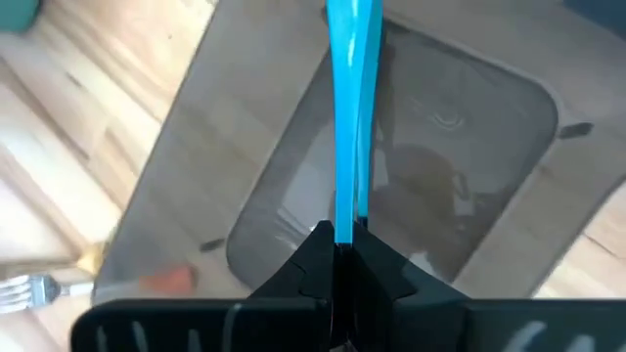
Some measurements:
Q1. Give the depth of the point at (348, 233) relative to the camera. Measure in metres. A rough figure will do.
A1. around 0.09 m

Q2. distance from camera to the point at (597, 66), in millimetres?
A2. around 133 mm

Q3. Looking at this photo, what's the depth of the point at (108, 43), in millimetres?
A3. around 229 mm

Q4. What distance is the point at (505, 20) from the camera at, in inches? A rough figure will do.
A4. around 6 in

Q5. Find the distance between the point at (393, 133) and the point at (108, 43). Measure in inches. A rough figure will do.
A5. around 8 in

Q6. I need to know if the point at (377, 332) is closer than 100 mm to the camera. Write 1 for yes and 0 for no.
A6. 1

